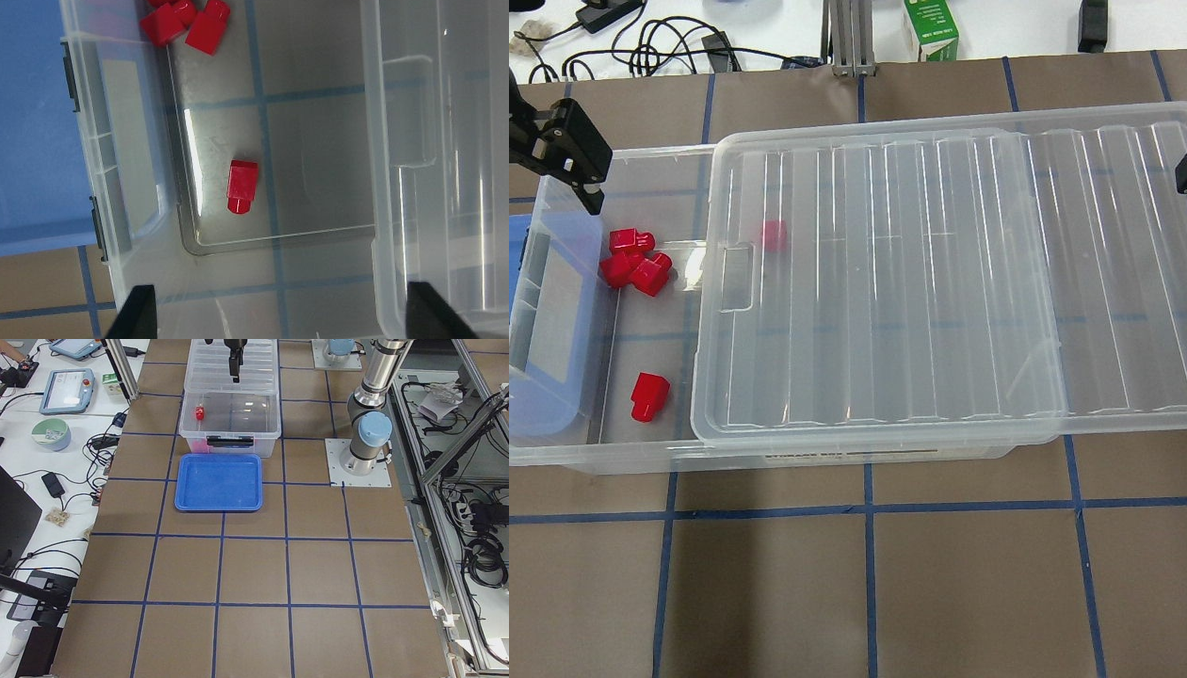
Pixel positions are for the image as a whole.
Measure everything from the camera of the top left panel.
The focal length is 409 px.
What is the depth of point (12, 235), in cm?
46.7
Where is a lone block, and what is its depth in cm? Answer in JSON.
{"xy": [242, 187], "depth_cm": 45.5}
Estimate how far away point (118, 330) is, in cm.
11.4
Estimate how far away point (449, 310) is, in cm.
12.2
